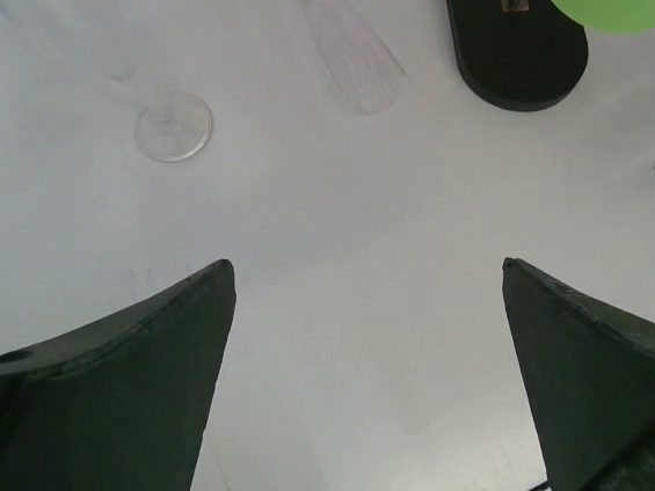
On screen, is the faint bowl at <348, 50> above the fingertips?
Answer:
Yes.
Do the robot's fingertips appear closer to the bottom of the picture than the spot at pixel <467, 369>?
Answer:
No.
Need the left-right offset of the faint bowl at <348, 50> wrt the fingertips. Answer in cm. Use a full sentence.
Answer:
Seen from the wrist camera, the faint bowl at <348, 50> is offset from the fingertips by 2.1 centimetres left.
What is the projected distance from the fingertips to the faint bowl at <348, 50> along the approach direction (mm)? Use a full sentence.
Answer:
The axial distance from the jaws to the faint bowl at <348, 50> is 316 millimetres.
